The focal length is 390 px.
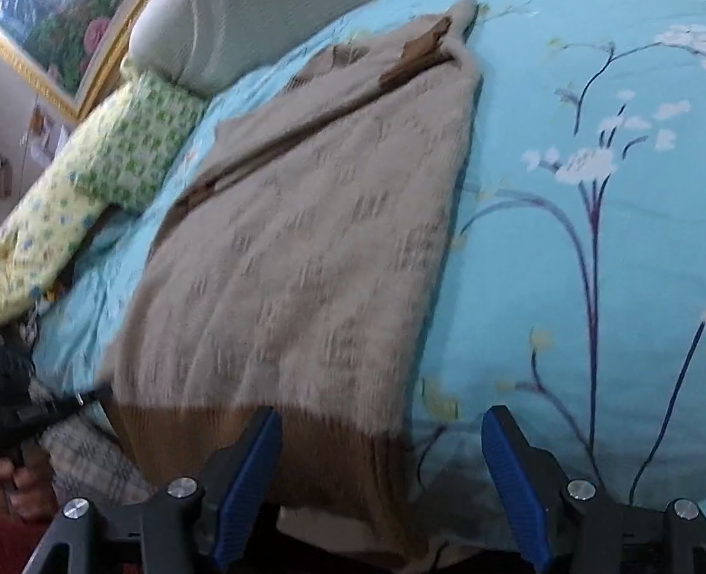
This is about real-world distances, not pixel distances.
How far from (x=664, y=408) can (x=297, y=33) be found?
0.814 meters

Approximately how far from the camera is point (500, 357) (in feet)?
0.387

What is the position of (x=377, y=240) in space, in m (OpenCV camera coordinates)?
(0.011, -0.021, 0.173)

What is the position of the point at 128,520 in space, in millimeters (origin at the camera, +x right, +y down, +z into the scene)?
(-53, 51, 66)

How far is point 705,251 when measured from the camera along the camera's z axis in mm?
79

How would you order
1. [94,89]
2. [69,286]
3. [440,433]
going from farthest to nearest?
1. [94,89]
2. [69,286]
3. [440,433]

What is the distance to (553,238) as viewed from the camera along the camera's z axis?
0.122 metres

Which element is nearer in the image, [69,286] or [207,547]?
[207,547]

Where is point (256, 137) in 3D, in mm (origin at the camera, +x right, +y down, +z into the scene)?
(-114, -175, 424)

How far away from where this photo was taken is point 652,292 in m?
0.089

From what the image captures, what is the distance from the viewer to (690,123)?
0.098 metres

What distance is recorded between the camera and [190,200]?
50.0 cm

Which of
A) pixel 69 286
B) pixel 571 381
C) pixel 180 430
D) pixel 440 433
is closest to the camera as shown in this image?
pixel 571 381

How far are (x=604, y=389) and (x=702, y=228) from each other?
0.060m

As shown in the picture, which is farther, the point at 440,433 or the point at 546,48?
the point at 546,48

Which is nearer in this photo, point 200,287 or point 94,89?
point 200,287

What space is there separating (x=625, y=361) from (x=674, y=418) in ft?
0.074

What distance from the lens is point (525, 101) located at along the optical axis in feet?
0.571

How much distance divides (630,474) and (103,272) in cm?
85.9

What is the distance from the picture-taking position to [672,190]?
95 millimetres

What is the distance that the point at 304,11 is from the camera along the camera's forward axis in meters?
0.610

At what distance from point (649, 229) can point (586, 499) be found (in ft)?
0.280

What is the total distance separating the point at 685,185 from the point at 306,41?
29.85 inches
